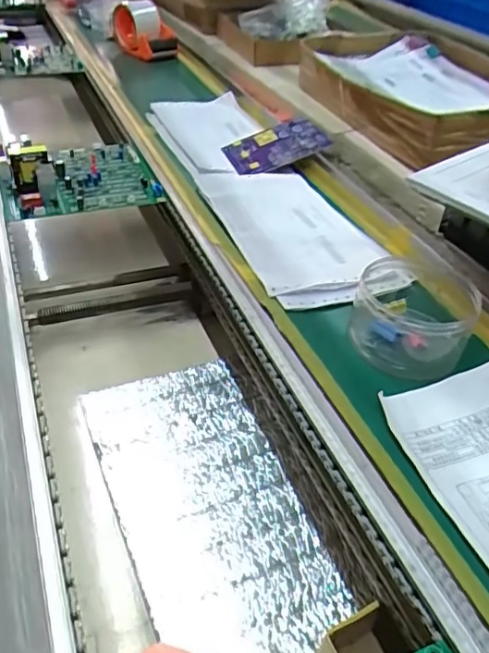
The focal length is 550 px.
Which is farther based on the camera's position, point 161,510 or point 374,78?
point 374,78

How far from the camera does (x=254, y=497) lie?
0.473 m

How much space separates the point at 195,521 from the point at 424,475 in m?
0.189

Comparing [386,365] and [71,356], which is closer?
[386,365]

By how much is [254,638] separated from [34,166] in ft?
1.767

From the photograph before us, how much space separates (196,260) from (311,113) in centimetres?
33.4

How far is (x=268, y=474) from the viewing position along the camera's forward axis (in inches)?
19.33

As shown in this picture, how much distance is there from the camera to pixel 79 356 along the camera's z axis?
0.598 meters

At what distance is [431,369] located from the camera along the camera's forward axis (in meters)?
0.457

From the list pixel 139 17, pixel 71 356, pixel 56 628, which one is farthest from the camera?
pixel 139 17

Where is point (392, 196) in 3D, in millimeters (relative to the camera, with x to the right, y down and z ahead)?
(184, -161, 693)

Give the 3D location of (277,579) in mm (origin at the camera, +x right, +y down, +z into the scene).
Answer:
(25, 192, 422)

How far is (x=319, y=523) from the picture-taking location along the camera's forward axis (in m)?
0.461

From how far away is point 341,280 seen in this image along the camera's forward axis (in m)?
0.535

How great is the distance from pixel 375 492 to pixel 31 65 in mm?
1073

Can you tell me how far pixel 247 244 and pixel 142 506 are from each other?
10.71 inches

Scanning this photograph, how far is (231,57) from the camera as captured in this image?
1.062 meters

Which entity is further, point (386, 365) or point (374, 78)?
point (374, 78)

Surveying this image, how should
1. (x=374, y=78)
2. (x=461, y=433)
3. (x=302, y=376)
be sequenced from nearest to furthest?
(x=461, y=433) < (x=302, y=376) < (x=374, y=78)

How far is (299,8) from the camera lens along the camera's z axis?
1.038 m

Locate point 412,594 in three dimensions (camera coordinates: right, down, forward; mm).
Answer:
(99, 158, 330)

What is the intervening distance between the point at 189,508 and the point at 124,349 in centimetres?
22.1

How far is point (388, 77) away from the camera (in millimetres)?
818
